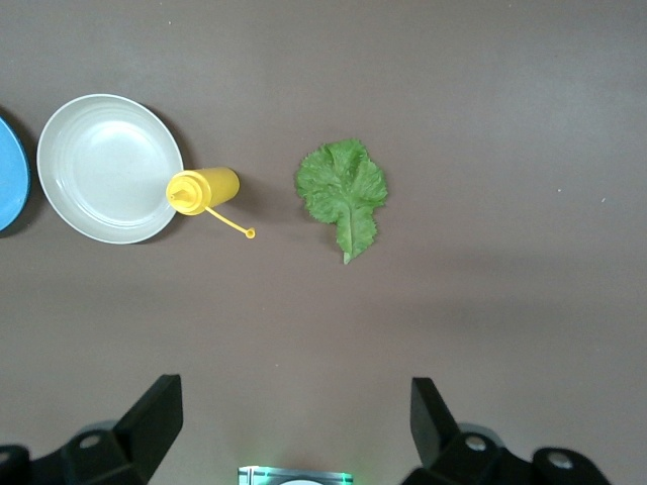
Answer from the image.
1. what depth is the spot at pixel (x=596, y=83) at
50.7 centimeters
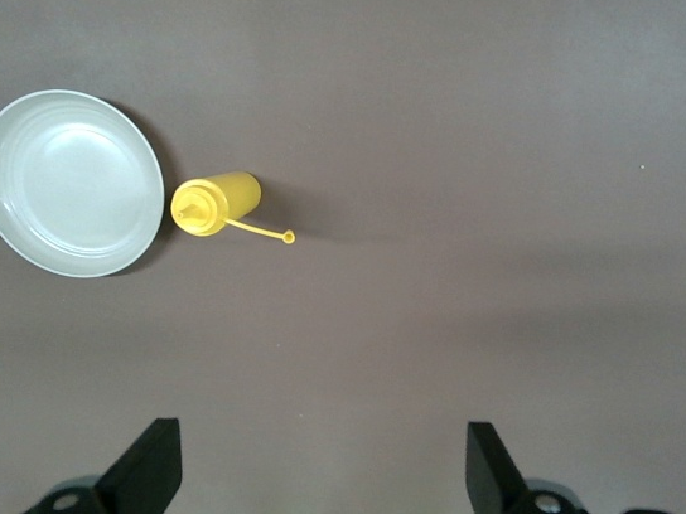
2. what depth is the spot at pixel (x=419, y=246) at
54.5 centimeters
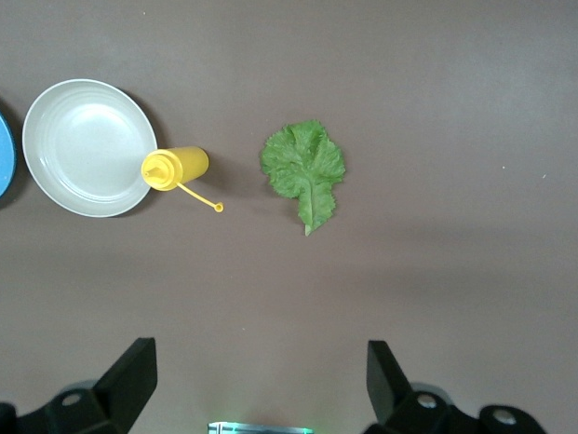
3. what depth is the spot at pixel (x=241, y=372) at
63.3 centimeters
